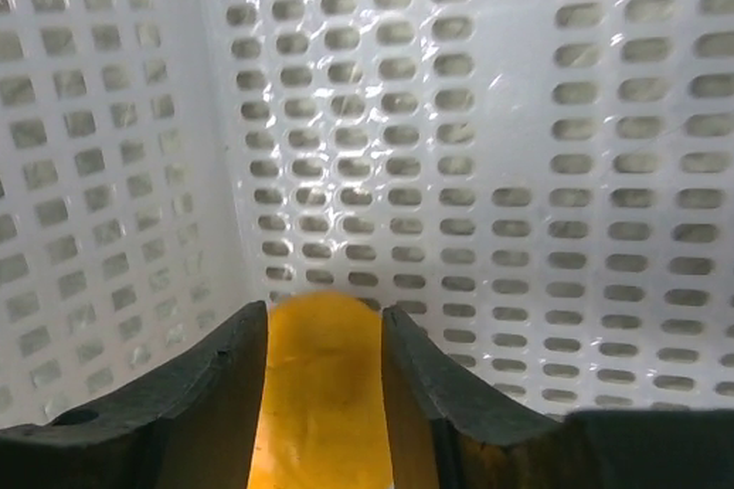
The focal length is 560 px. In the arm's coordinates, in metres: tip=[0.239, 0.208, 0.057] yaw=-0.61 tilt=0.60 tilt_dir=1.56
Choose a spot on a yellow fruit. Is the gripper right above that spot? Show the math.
Yellow fruit: pixel (322, 471)
Where the gripper would land: (340, 295)
Error right in the picture ≈ 0.006 m (measured in the arm's xy plane; from this camera angle, the point appears left of the landing spot)
Error up in the picture ≈ -0.038 m
Picture right, in the arm's axes = (cos(yaw), sin(yaw)) = (cos(-0.61), sin(-0.61)) = (0.820, -0.573)
Picture up, in the arm's axes = (-sin(yaw), cos(yaw)) = (0.573, 0.820)
Move = error right · picture right + error up · picture up = 0.006 · (0.820, -0.573) + (-0.038) · (0.573, 0.820) = (-0.017, -0.035) m
New position = tip + move = (0.239, 0.208) + (-0.017, -0.035) = (0.222, 0.173) m
Distance to move = √((-0.017)² + (-0.035)²) = 0.039 m
Lined up (within 0.02 m)? 0.039 ≥ 0.02, so no
